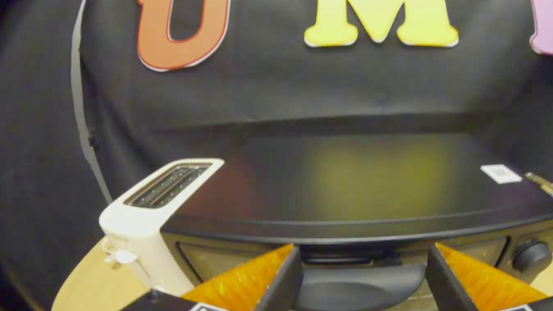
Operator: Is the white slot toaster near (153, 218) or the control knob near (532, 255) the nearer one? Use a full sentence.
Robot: Of the white slot toaster near (153, 218) and the control knob near (532, 255), the one in front from the camera's view is the control knob.
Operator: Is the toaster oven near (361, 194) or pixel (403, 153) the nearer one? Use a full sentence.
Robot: Of the toaster oven near (361, 194) and pixel (403, 153), the one in front from the camera's view is the toaster oven near (361, 194).
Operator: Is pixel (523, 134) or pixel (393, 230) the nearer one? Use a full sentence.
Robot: Of pixel (523, 134) and pixel (393, 230), the one in front from the camera's view is pixel (393, 230).
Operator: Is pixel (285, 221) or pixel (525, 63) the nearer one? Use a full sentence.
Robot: Of pixel (285, 221) and pixel (525, 63), the one in front from the camera's view is pixel (285, 221).
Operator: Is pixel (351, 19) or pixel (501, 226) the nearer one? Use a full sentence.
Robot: Of pixel (351, 19) and pixel (501, 226), the one in front from the camera's view is pixel (501, 226).
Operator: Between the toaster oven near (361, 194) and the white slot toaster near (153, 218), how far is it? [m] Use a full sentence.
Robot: The white slot toaster near (153, 218) and the toaster oven near (361, 194) sit about 0.207 m from each other.
